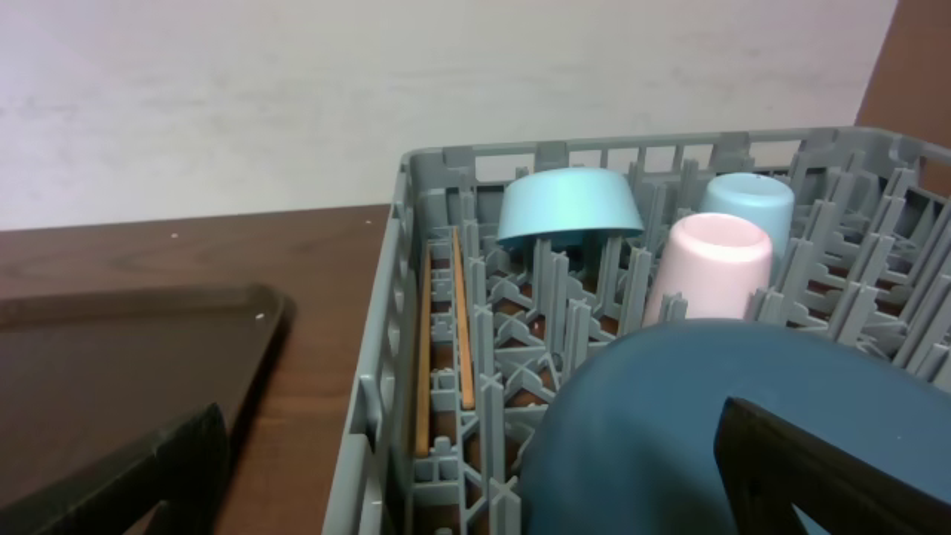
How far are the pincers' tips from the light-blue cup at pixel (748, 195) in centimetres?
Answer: 31.4
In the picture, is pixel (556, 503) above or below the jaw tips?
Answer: below
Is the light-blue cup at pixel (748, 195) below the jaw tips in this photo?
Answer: no
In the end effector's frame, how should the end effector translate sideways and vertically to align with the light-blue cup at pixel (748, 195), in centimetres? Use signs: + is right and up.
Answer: 18.9, -2.2
